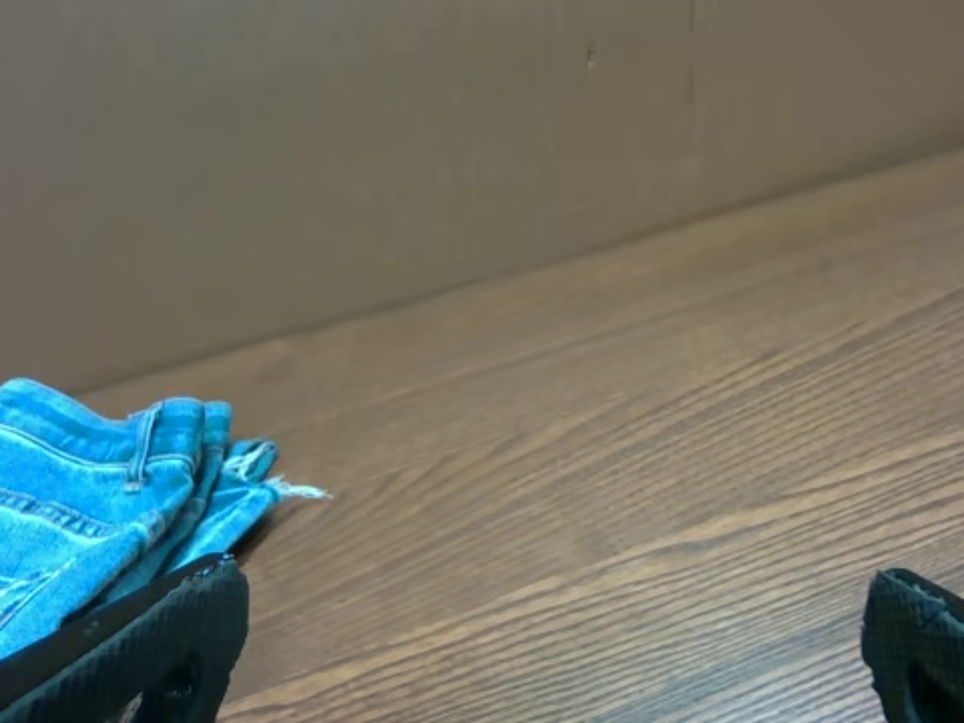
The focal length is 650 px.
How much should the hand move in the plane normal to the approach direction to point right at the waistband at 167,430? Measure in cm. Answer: To center the waistband at 167,430 on the tool axis, the gripper moves 21.3 cm to the left and 11.6 cm down.
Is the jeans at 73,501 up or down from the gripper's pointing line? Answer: To aim directly at the jeans at 73,501, the end effector must shift, in its own frame, down.
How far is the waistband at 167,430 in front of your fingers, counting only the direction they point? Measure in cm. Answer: About 22.8 cm along the axis.
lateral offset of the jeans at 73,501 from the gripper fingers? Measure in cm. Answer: 26.1 cm to the left to line up with the jeans at 73,501.
